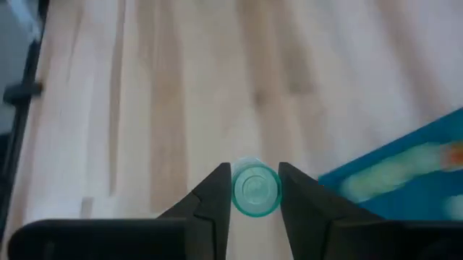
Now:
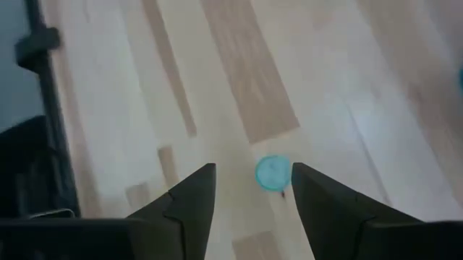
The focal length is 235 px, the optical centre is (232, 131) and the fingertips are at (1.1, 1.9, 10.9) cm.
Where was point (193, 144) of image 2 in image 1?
[109, 203]
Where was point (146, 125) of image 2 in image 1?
[81, 176]
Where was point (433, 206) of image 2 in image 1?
out of view
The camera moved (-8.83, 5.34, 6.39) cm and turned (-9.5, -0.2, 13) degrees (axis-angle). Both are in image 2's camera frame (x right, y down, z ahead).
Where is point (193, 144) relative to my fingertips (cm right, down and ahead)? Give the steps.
Same point in image 1: (109, 203)
Lens distortion: small
With the camera's turn undone = (109, 203) rotated by (9.5, 0.2, -13) degrees = (130, 186)
Parallax in x = 130 - 193 = -63 px
Pixels from centre = 130 - 232 = -102 px
Depth = (focal length * move right - pixels from centre * move ahead) / parallax = (235 * (-8.83) - (-102) * 6.39) / (-63) = (-2075.05 - (-651.78)) / (-63) = -1423.27 / (-63) = 22.6 cm
Right of the camera = (x - centre x) * depth / focal length = (193 - 232) * 22.6 / 235 = -3.8 cm
Down from the camera = (y - centre y) * depth / focal length = (144 - 131) * 22.6 / 235 = 1.3 cm
Offset = (right, down, depth) - fingertips = (-3.8, 1.3, 22.6) - (1.1, 1.9, 10.9) = (-4.9, -0.6, 11.7) cm
Between the fingers? no
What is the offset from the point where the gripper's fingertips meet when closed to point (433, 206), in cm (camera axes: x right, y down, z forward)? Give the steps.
Same point in image 1: out of view, so can't triangulate
Depth ~ 17.6 cm
Right of the camera ~ 15.3 cm
Down from the camera ~ 5.7 cm
Offset = (right, down, depth) - fingertips = (15.3, 5.7, 17.6) - (1.1, 1.9, 10.9) = (14.2, 3.8, 6.7) cm
Between the fingers? no
